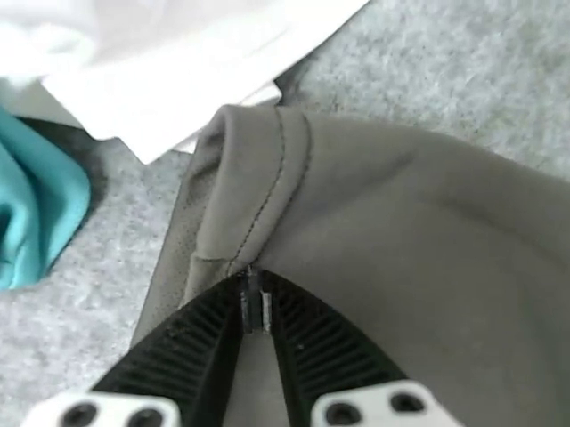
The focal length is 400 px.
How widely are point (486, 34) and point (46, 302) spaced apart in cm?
14.6

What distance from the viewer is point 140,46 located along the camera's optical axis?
85 mm

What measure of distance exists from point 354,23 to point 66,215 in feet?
0.304

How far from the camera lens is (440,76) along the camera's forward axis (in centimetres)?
11.0

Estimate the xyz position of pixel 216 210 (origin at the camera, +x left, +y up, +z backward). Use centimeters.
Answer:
(1.5, 0.0, -10.6)

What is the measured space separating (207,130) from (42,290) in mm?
72

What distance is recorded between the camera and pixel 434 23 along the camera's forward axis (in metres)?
0.107

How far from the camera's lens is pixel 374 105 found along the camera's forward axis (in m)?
0.111

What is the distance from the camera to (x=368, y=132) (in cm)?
10.7

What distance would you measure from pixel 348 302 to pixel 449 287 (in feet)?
0.096

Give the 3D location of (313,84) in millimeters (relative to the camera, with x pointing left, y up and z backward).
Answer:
(-10, 34, -110)

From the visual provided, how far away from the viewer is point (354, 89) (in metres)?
0.110

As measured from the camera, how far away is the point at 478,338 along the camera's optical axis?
0.119m

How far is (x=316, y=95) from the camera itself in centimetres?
11.0

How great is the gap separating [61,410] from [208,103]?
2.72 inches

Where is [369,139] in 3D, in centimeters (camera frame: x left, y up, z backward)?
(-2.5, 1.9, -10.7)

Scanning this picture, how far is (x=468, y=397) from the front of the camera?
0.396ft

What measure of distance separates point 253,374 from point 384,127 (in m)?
0.080
